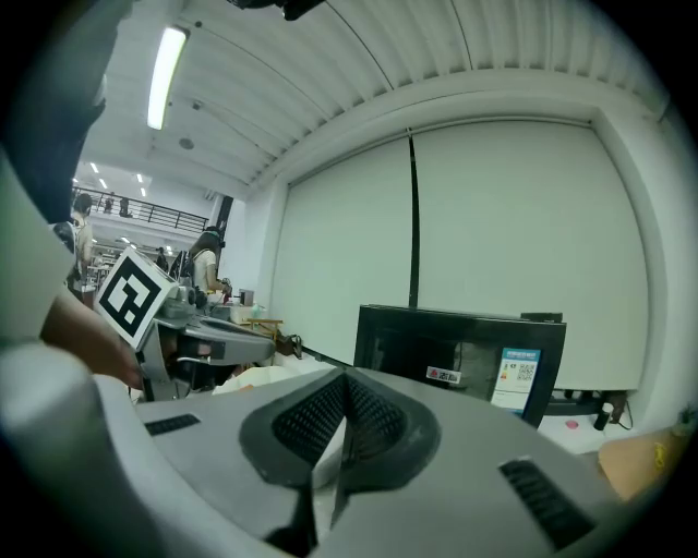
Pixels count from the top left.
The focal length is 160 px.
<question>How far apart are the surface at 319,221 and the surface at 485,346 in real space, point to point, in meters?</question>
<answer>1.650 m</answer>
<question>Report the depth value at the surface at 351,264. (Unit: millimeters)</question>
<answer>1330 mm</answer>
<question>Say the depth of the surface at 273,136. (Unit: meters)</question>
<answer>1.480 m</answer>
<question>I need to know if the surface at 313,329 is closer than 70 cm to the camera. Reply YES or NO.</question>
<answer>NO</answer>
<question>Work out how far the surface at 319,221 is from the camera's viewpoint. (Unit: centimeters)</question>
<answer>159.7 cm</answer>
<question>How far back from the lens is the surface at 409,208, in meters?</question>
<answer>1.091 m</answer>
